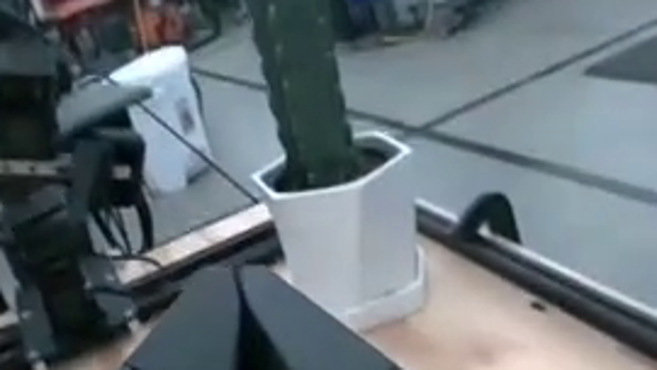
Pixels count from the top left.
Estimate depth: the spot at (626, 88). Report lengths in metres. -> ~3.379 m.
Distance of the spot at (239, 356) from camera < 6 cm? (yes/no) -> No.
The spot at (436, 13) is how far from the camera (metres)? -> ~4.479 m.
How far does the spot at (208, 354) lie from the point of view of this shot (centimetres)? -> ~7.7 cm.
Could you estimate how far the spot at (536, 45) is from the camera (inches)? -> ~158.4 in.
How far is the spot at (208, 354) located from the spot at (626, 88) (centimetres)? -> ~351.7 cm.
